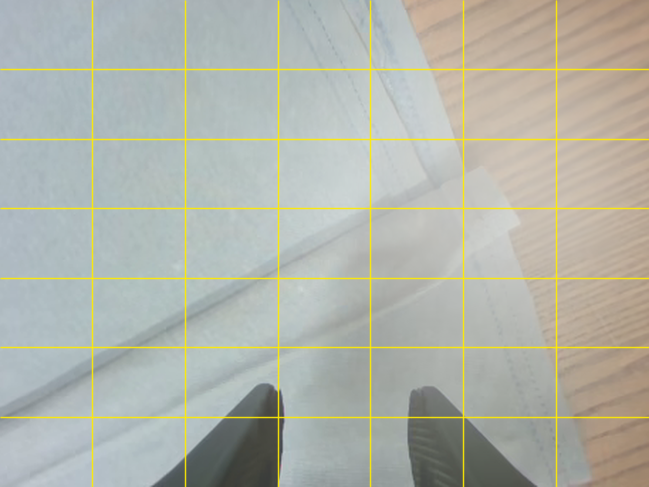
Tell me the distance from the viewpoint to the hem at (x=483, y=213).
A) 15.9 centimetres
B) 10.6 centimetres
A
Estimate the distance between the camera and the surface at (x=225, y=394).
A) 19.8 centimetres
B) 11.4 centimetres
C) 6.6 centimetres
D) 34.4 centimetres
A
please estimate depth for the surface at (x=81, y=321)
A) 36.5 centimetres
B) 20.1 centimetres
B
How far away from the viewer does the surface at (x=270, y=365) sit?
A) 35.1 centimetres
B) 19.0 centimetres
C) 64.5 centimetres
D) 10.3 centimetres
B
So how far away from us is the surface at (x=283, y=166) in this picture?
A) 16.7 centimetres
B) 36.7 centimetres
A
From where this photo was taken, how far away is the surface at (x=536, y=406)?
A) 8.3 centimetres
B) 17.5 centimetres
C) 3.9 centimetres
B
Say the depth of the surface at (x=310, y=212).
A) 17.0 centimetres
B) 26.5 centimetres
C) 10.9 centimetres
A
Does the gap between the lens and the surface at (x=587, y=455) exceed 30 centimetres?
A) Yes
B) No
B
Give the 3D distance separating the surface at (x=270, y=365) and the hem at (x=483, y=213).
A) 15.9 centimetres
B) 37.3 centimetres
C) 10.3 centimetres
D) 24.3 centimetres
C
